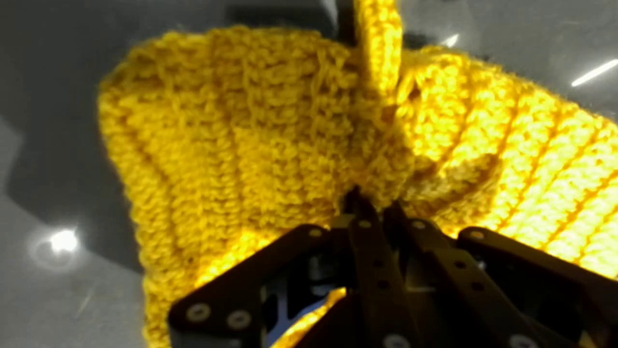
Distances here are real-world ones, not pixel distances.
Distance from the spot at pixel (75, 75) to the spot at pixel (37, 323)? -> Approx. 13.1 cm
Relative to the camera, is the spot at pixel (199, 285) nearer than the spot at pixel (75, 75)? -> No
Say whether the spot at pixel (329, 185) sits closer to the lens than the spot at pixel (37, 323) does. -> Yes
Say whether the spot at pixel (509, 106) is located less than 9 cm from the camera that shot this. -> No
What distance separates the spot at pixel (184, 229) from the camera? -> Approx. 15.0 cm
